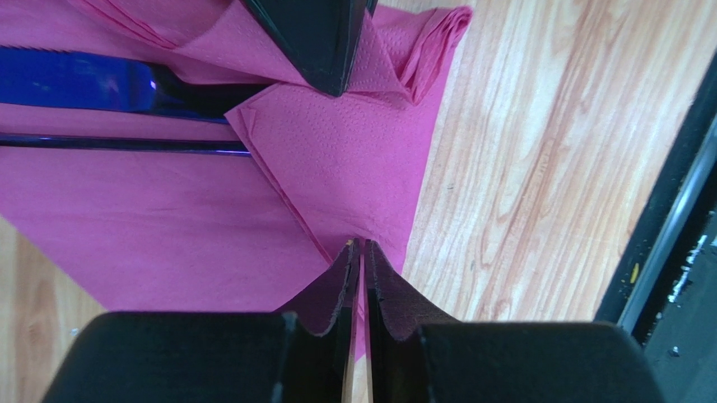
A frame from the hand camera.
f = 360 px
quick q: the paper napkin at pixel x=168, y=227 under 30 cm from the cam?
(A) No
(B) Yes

(B)

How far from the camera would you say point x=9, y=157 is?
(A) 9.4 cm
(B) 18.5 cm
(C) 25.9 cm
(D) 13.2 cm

(D)

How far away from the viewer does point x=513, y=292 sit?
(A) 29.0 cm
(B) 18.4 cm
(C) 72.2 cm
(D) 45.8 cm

(B)

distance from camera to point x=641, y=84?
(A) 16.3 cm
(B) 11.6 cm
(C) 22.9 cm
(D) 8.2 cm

(A)

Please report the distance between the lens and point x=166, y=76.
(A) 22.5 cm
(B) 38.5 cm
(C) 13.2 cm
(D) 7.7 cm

(C)

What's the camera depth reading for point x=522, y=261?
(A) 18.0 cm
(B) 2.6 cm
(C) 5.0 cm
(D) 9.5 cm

(A)

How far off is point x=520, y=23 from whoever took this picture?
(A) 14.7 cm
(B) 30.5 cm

(A)

